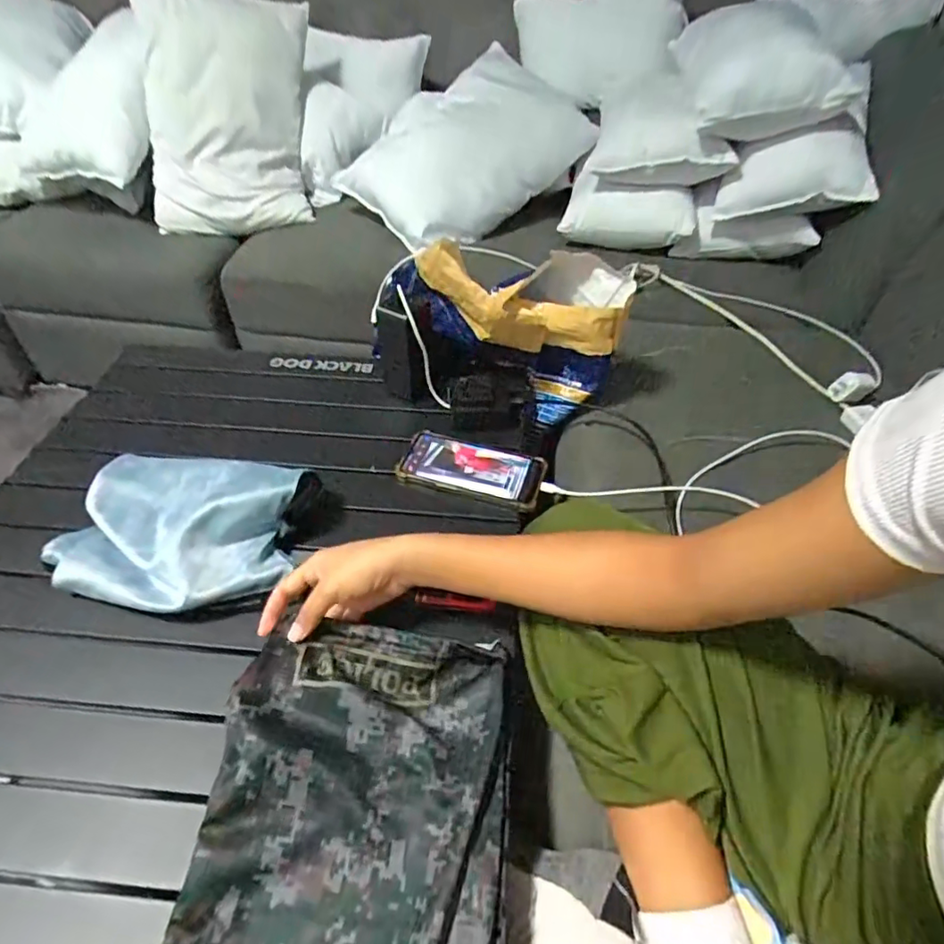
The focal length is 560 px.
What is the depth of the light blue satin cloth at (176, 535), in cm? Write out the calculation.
Edges: (50, 540), (293, 566)
True size parallel to the image plane: about 24.1 cm
Size in the image = sqrt((293 - 50)^2 + (566 - 540)^2) = 244 px
Distance from the camera = focal length * true size / size in the image = 560 * 24.1 / 244 = 55.3 cm
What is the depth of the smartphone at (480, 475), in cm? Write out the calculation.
Edges: (406, 452), (540, 487)
True size parallel to the image plane: about 16.3 cm
Size in the image = sqrt((540 - 406)^2 + (487 - 452)^2) = 138 px
Distance from the camera = focal length * true size / size in the image = 560 * 16.3 / 138 = 66.1 cm
